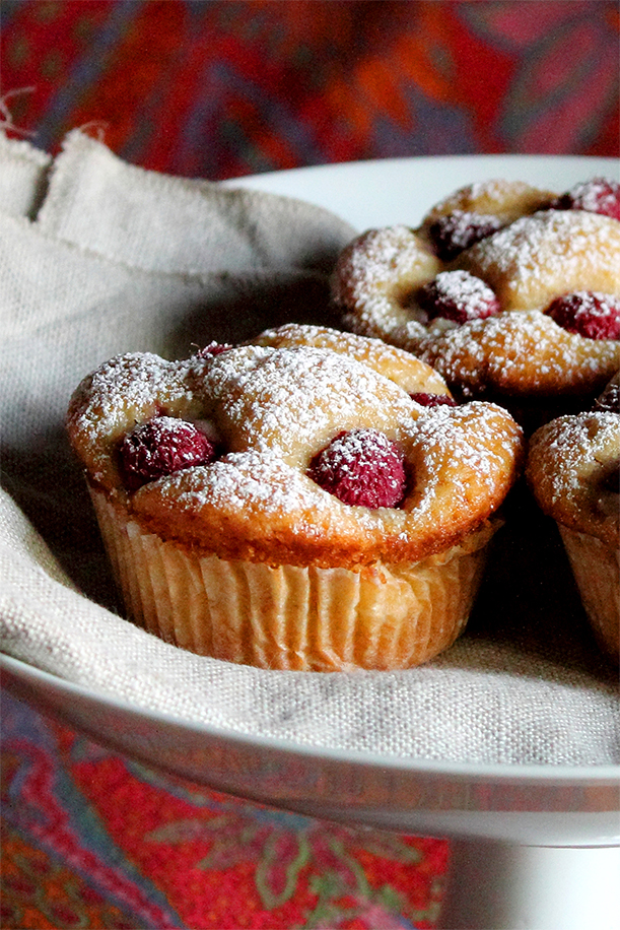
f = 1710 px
### For a two-finger grasp, how wide is the raspberry muffin located at (293, 496)? Give it in centimeters. Number only.
7.4

### How wide is the red raspberry located at (361, 469), for grasping purposes? Give it in centimeters. Number only.
1.6

### Sanity check: how long is the golden brown muffin crust located at (284, 447) really? Give it in centimeters. Number only.
7.8

